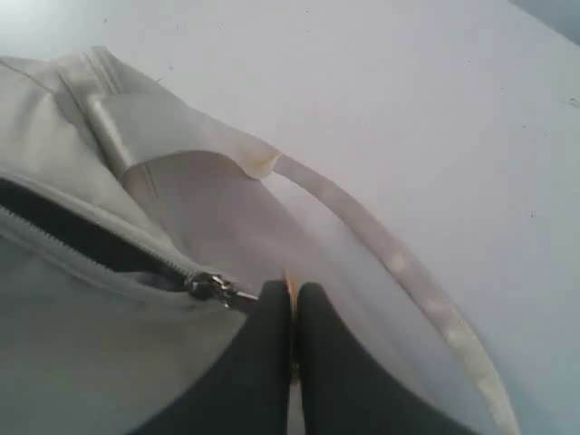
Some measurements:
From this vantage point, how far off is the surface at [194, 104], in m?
0.380 m, roughly.
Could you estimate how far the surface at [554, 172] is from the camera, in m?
0.314 m from the camera.
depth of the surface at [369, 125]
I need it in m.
0.347 m from the camera.
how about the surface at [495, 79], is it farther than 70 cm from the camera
nope
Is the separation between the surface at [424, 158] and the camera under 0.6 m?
yep
